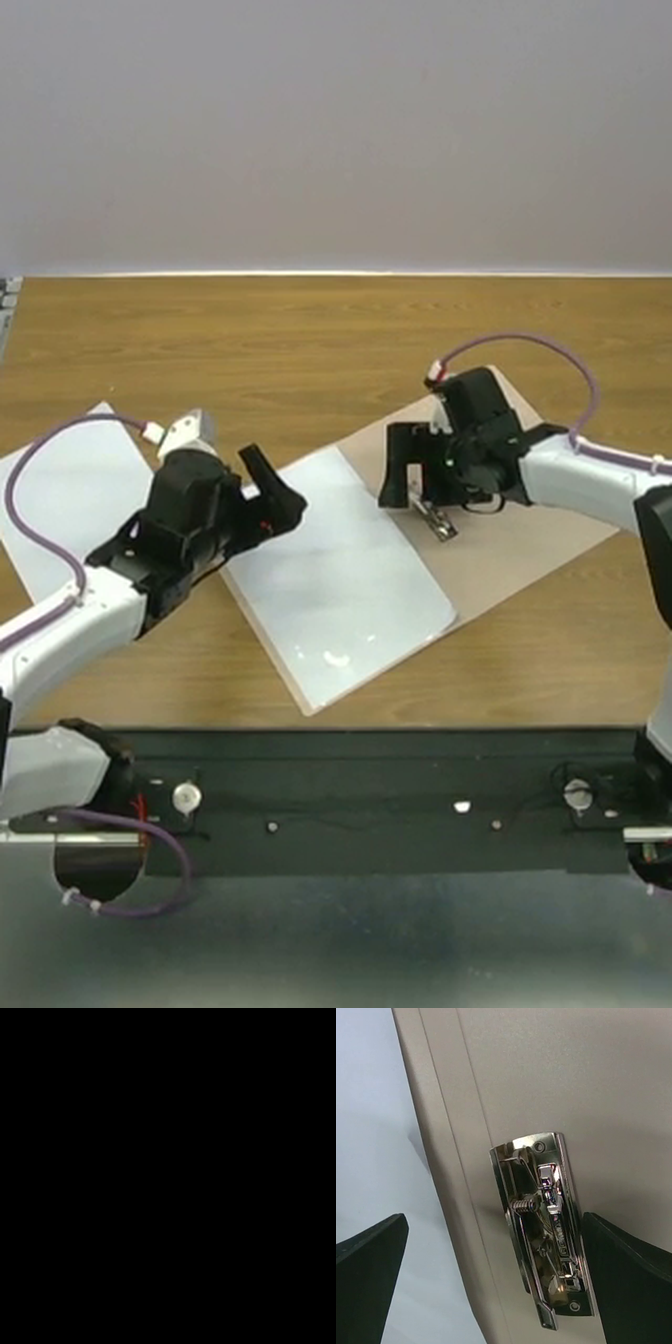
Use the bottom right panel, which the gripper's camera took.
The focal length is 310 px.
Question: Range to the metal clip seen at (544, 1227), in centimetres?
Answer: 15.3cm

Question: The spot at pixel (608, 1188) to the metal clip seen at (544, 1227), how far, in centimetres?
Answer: 3.5cm

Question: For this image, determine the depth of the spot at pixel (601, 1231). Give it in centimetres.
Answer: 12.1cm

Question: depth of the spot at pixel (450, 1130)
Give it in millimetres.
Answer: 168mm

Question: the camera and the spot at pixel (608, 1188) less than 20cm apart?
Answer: yes

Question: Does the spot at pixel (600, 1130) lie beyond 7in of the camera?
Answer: no

